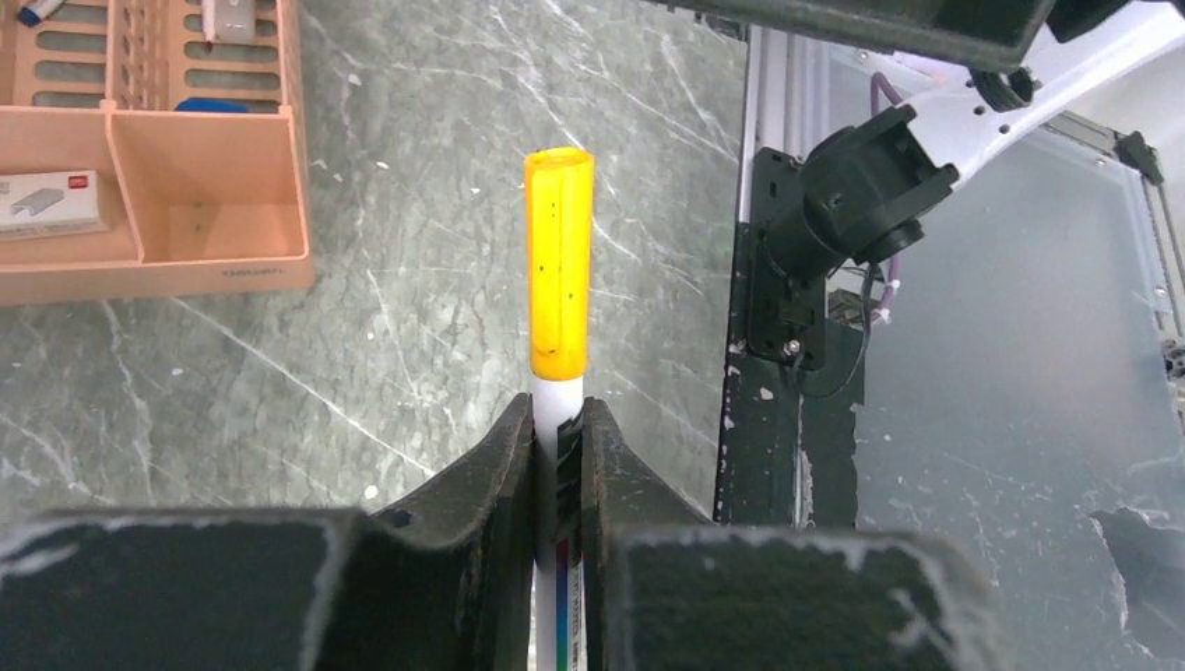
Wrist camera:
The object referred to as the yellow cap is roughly 4 cm long.
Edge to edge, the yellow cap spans 1 cm.
